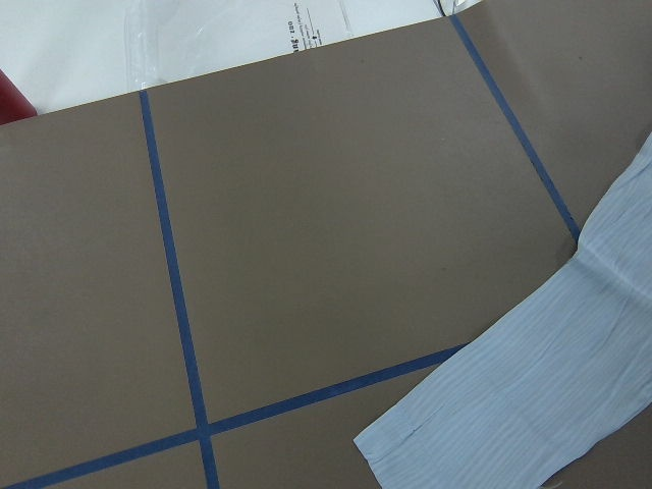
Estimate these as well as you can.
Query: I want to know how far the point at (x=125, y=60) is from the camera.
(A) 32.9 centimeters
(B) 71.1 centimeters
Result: B
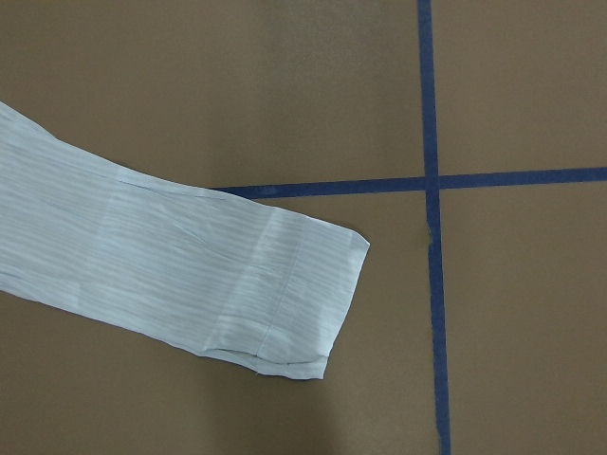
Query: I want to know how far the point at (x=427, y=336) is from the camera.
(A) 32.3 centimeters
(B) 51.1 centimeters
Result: A
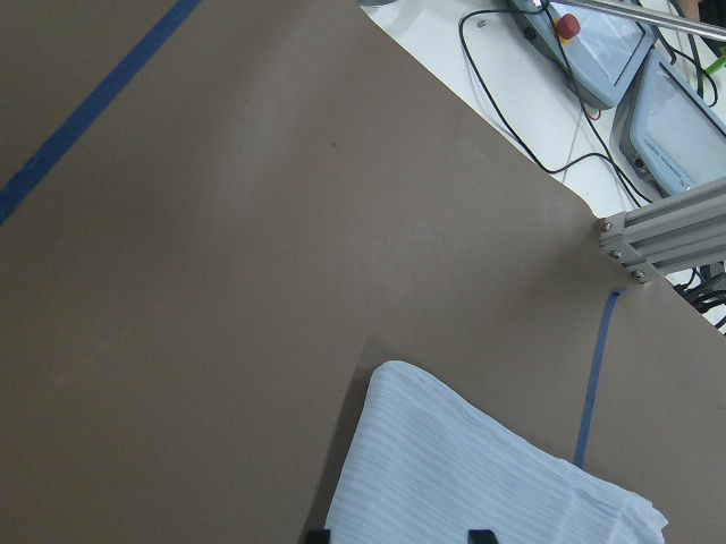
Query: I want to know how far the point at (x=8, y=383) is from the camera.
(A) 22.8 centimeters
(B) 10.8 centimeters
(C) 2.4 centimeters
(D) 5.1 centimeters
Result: A
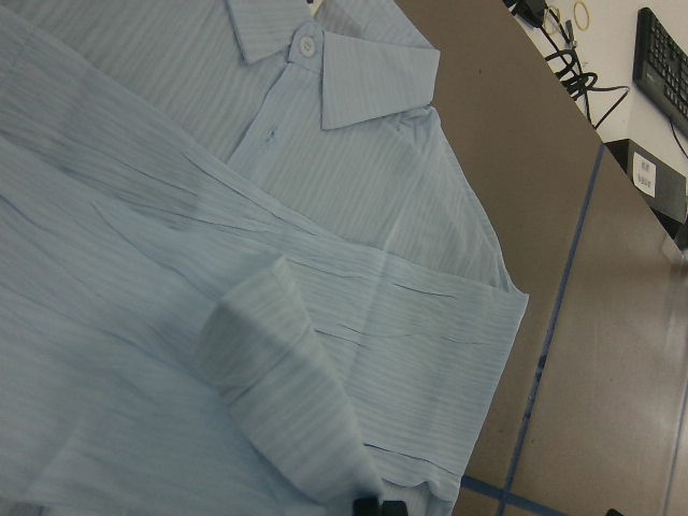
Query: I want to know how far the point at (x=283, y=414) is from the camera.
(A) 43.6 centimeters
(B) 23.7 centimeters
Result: B
